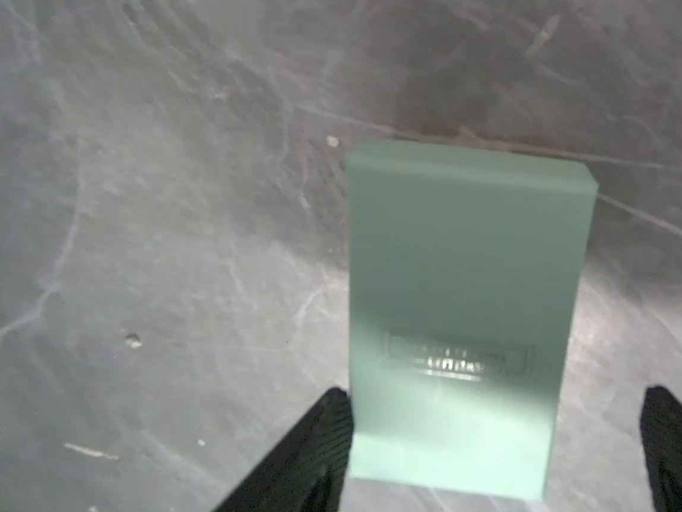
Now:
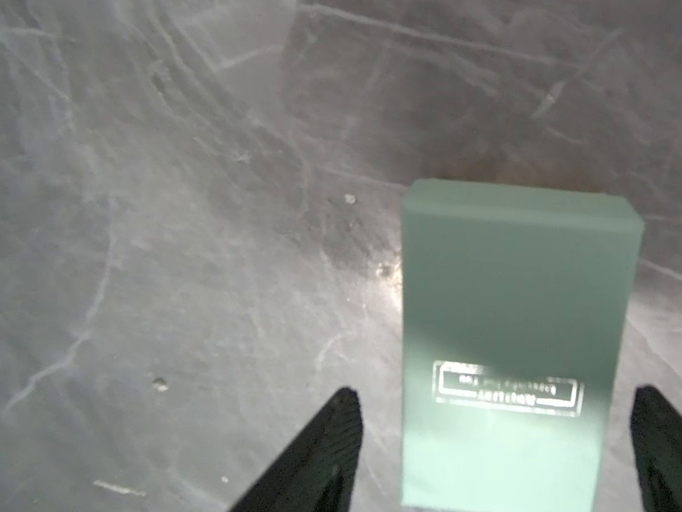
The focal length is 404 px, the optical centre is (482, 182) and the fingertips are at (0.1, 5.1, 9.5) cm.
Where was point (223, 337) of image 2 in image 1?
[198, 290]
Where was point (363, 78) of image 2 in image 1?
[348, 9]
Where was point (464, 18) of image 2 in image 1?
out of view
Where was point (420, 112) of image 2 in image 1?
[407, 47]
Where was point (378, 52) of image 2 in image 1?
out of view
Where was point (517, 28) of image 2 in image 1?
out of view
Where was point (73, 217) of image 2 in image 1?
[40, 158]
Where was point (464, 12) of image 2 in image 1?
out of view
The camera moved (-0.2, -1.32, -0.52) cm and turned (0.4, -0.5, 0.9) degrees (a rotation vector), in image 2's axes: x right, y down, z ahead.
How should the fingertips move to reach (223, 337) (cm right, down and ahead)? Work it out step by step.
Same point in image 1: (198, 290)
Lens distortion: small, but non-square pixels can throw off triangulation
Estimated depth ≈ 12.8 cm
Right of the camera ≈ -8.3 cm
Down from the camera ≈ 4.6 cm
From the fingertips = (right, down, depth) - fingertips = (-8.3, 4.6, 12.8) - (0.1, 5.1, 9.5) = (-8.4, -0.5, 3.3) cm
Is that point where the fingertips would close? no
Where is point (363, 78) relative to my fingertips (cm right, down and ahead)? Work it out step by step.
Same point in image 1: (348, 9)
Lens distortion: small
Without the rotation = (348, 9) rotated by (-0.4, 0.5, -0.9) degrees = (350, 15)
Shift in y = 15 - 78 = -63 px
Pixels from centre = 15 - 182 = -167 px
Depth = (focal length * move down - pixels from centre * move ahead) / shift = (404 * (-1.32) - (-167) * (-0.52)) / (-63) = (-533.28 - 86.84) / (-63) = -620.12 / (-63) = 9.8 cm
Right of the camera = (x - centre x) * depth / focal length = (363 - 482) * 9.8 / 404 = -2.9 cm
Down from the camera = (y - centre y) * depth / focal length = (78 - 182) * 9.8 / 404 = -2.5 cm
From the fingertips = (right, down, depth) - fingertips = (-2.9, -2.5, 9.8) - (0.1, 5.1, 9.5) = (-3.0, -7.6, 0.3) cm
Is that point where the fingertips would close? no
